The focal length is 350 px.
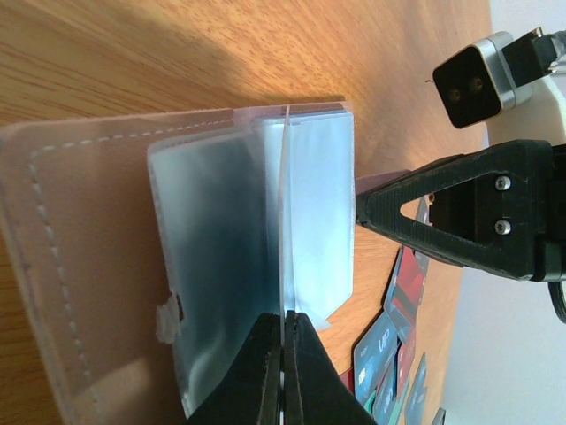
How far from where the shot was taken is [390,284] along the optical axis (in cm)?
27.0

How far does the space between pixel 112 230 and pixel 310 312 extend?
0.10 metres

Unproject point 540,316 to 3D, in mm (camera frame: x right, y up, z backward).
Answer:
(487, -199, -641)

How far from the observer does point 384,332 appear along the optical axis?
0.27 metres

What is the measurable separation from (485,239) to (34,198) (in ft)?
0.60

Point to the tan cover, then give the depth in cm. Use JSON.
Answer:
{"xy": [88, 266], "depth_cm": 7.6}

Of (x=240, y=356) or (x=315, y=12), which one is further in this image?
(x=315, y=12)

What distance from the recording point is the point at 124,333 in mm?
85

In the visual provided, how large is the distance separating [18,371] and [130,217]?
1.49 inches

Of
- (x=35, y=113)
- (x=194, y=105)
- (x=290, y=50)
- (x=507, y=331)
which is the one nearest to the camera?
(x=35, y=113)

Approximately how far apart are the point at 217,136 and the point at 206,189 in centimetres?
1.6

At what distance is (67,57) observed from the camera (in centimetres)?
7.0

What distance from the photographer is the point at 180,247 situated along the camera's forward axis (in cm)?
8.9

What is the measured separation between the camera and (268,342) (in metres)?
0.08

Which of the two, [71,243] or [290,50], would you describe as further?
[290,50]

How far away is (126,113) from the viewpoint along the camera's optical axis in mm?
82

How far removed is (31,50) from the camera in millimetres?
65

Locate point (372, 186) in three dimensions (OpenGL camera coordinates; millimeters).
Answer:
(52, 13, -195)
